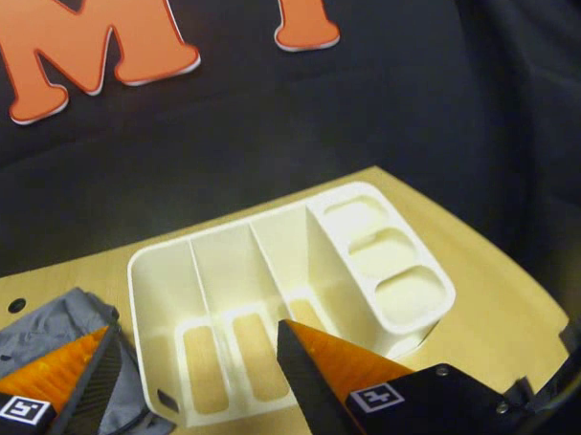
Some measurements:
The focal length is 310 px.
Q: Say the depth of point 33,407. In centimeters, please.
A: 4.7
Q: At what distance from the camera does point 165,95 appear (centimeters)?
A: 48.5
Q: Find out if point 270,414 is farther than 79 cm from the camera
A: No
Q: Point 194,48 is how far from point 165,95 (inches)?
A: 4.6
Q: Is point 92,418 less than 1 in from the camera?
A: No
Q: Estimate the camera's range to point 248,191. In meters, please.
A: 0.724
